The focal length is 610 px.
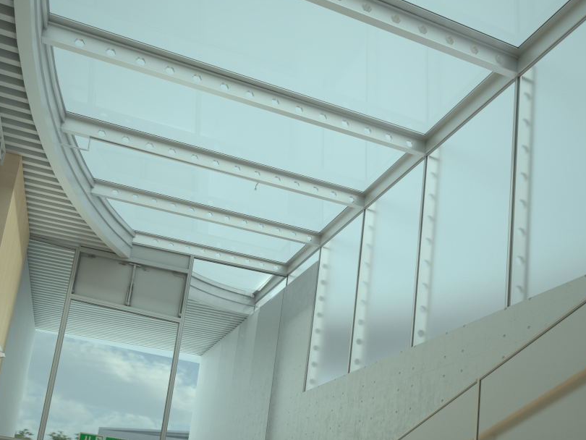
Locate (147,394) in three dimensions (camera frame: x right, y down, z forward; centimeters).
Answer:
(-264, 305, 1074)

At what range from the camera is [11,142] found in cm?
836

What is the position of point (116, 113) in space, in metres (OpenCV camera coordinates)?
(-2.21, -1.26, 8.49)

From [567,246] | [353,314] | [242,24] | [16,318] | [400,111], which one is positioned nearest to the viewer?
[567,246]

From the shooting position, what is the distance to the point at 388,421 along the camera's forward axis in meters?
7.02

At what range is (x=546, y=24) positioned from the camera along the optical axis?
6.52m

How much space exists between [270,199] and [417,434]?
6.93 meters

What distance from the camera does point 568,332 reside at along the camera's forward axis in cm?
274

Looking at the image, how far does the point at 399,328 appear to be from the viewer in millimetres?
7562

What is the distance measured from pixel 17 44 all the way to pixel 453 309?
4967 millimetres

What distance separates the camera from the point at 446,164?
25.4ft

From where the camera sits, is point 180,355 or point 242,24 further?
point 180,355

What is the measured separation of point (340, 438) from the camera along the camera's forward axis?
8.11 meters

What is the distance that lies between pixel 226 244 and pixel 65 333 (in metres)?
3.35

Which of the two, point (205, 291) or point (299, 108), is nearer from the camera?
point (299, 108)

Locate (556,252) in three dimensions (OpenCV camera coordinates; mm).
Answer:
(2269, 270, 5344)

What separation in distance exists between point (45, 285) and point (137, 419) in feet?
9.15

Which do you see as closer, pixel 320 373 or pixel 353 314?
pixel 353 314

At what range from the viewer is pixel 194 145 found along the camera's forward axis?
903 centimetres

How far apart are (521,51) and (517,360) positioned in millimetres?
4675

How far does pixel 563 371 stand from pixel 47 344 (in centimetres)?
965

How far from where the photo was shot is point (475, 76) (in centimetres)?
728

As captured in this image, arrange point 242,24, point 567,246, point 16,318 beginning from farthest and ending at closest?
point 16,318 > point 242,24 > point 567,246
